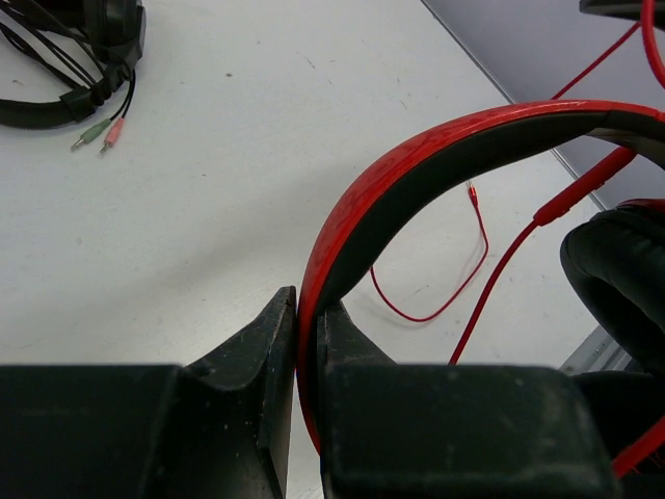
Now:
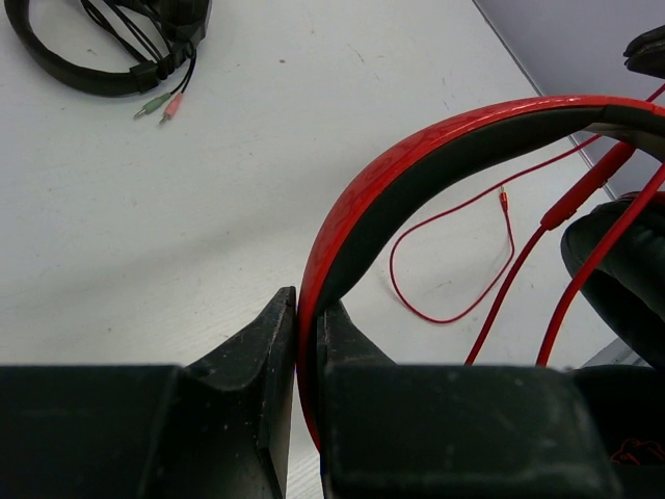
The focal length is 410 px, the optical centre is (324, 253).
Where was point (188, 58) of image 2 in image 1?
[126, 80]
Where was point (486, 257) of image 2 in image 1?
[462, 255]
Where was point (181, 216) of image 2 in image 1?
[133, 250]
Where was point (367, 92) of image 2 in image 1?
[321, 98]
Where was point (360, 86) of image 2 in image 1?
[313, 94]
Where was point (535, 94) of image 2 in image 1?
[491, 85]
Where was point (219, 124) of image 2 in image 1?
[167, 147]
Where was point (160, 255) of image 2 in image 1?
[113, 295]
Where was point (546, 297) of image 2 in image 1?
[526, 290]
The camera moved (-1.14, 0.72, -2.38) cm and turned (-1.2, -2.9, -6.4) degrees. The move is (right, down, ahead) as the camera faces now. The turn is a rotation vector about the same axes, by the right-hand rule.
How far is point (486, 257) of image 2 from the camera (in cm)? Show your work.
In image 1: (462, 255)
Lens distortion: small
With the camera's turn undone = (462, 255) rotated by (1.2, 2.9, 6.4) degrees = (485, 263)
Shift in y = 263 - 257 = 6 px, too small to triangulate
Estimated depth ≈ 48.4 cm
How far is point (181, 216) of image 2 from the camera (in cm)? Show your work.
In image 1: (133, 250)
Lens distortion: small
With the camera's turn undone = (133, 250) rotated by (1.2, 2.9, 6.4) degrees = (159, 222)
Shift in x = 159 - 181 = -22 px
Pixels from centre = 159 - 324 = -165 px
Depth = (focal length * move right - pixels from centre * move ahead) / shift = (410 * (-1.14) - (-165) * (-2.38)) / (-22) = (-467.4 - 392.7) / (-22) = -860.1 / (-22) = 39.1 cm
